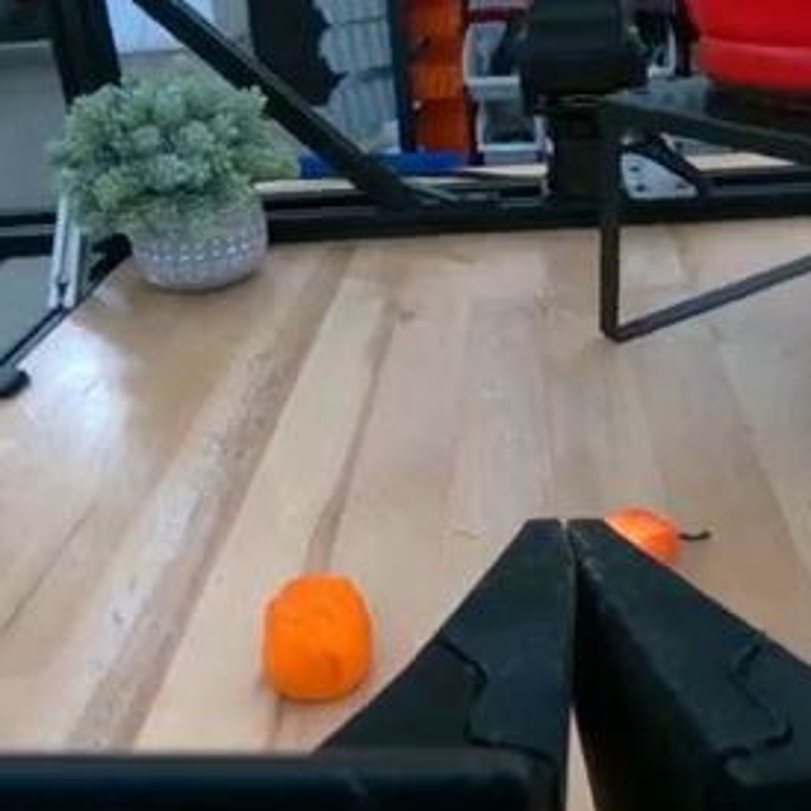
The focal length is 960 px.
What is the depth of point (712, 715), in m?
0.062
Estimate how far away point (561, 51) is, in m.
0.660
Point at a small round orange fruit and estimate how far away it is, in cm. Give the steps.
Pixel: (317, 653)
Opposite edges: (317, 576), (317, 700)
Span in the image = 700 − 576 = 124 px
Real span ≈ 4.1 cm
Distance = focal length × real span ÷ span in the image = 960 × 4.1 ÷ 124 = 31.7 cm
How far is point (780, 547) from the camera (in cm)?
37.6
